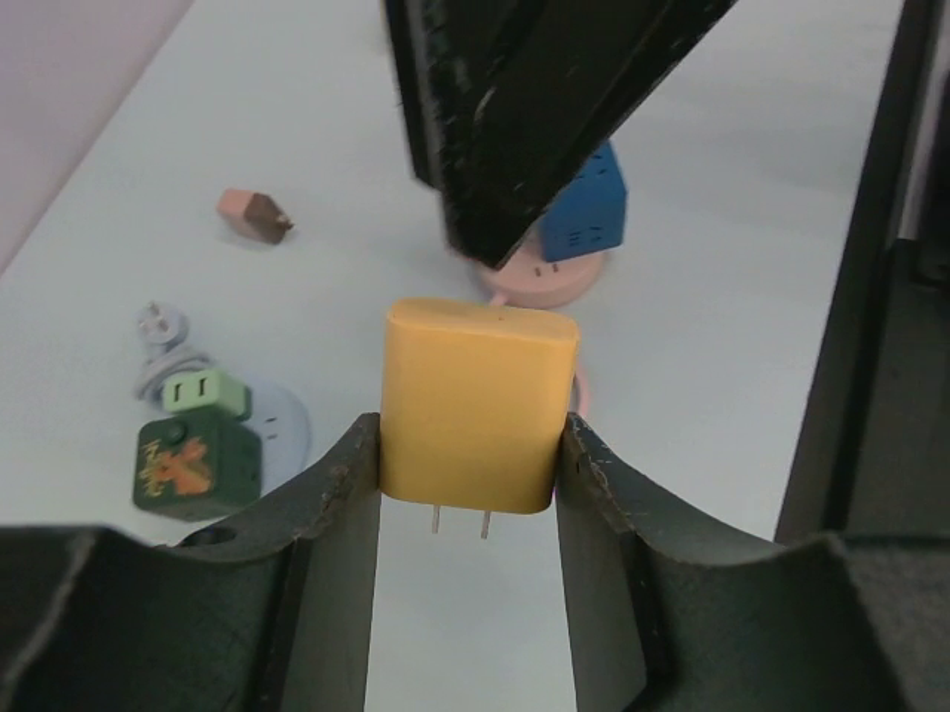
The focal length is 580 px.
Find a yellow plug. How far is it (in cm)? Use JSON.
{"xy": [477, 374], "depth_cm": 12.2}
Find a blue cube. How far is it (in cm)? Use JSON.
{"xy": [582, 223], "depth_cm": 39.3}
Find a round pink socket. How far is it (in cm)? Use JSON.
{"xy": [532, 282], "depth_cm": 43.0}
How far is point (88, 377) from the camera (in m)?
0.489
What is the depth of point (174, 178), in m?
0.559
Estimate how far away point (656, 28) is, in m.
0.091
